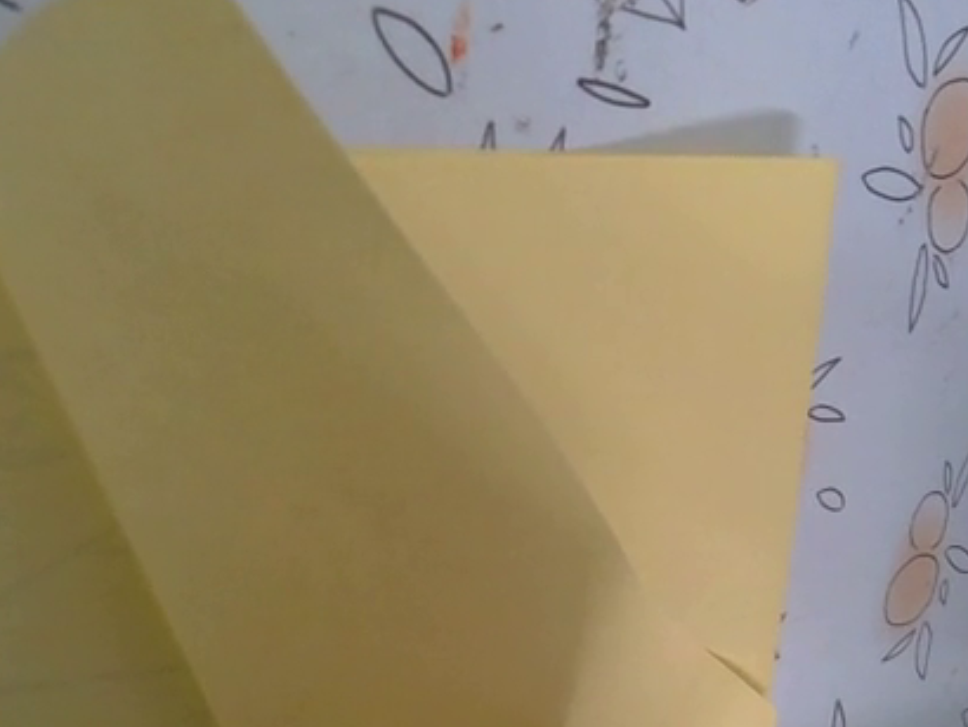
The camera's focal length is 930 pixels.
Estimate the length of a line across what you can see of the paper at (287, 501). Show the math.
Real size: about 2.9 cm
Edge pixels: (158, 600), (487, 350)
Apparent size = sqrt((487 - 158)^2 + (600 - 350)^2) = 413 px
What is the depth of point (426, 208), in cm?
6.6
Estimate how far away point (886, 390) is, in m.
0.113
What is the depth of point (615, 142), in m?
0.078
